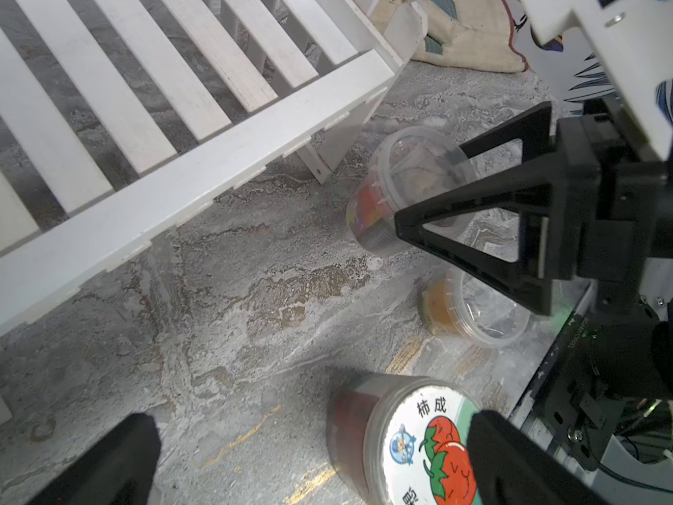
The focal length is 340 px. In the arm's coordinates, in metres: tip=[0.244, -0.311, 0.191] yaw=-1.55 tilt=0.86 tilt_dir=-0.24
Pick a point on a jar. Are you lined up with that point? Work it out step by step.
Jar: pixel (425, 460)
Going straight down, the gripper lands at: (247, 396)
Offset right in the image ≈ 0.094 m
Offset up in the image ≈ -0.029 m
Image right, in the arm's axes = (cos(yaw), sin(yaw)) = (cos(-1.55), sin(-1.55)) = (0.021, -1.000)
Image up, in the arm's axes = (-sin(yaw), cos(yaw)) = (1.000, 0.021)
Move = offset right × image right + offset up × image up = 0.094 × (0.021, -1.000) + (-0.029) × (1.000, 0.021) = (-0.027, -0.095) m
New position = tip + move = (0.244, -0.311) + (-0.027, -0.095) = (0.217, -0.406) m
Length of the move = √((-0.027)² + (-0.095)²) = 0.099 m
Lined up (within 0.02 m)? 0.099 ≥ 0.02, so no
